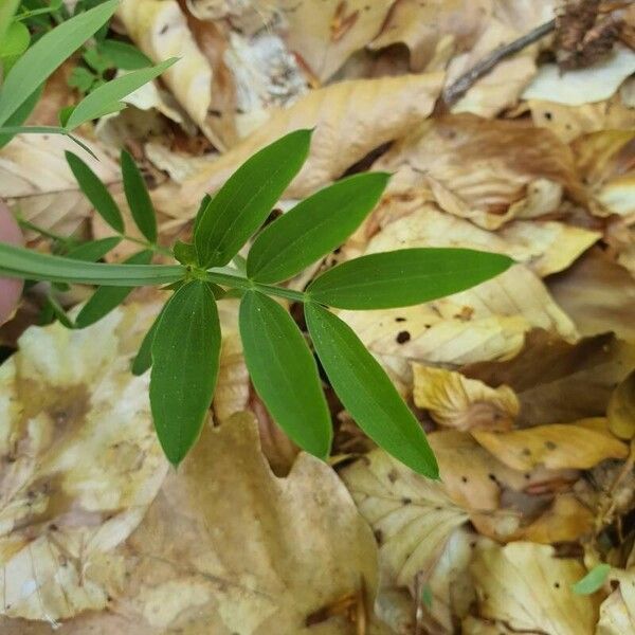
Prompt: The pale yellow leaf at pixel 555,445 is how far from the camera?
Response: It's about 34.1 centimeters away.

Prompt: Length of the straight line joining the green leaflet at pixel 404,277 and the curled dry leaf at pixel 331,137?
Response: Close to 13.4 centimeters.

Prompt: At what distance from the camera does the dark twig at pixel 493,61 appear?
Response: Roughly 39.9 centimeters.

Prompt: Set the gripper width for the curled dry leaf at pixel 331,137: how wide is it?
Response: 2.8 centimeters wide.

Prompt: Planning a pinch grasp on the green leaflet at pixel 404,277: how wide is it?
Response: About 1.2 centimeters across.

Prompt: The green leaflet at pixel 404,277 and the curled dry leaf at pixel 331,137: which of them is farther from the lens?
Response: Probably the curled dry leaf.

